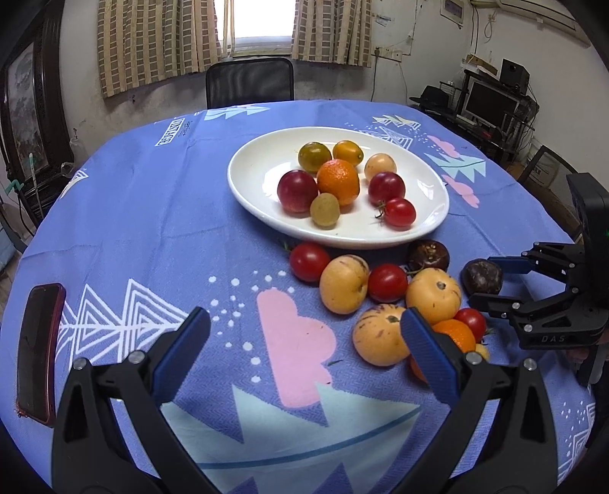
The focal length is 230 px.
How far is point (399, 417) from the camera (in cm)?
10.6
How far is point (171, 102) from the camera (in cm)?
97.6
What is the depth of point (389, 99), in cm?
131.3
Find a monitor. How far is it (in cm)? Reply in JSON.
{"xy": [479, 103], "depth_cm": 112.2}
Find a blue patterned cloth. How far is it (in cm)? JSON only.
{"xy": [278, 407], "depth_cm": 11.4}
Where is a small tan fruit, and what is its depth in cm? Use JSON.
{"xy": [343, 284], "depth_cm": 14.5}
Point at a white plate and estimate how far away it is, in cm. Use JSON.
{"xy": [257, 167], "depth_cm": 27.9}
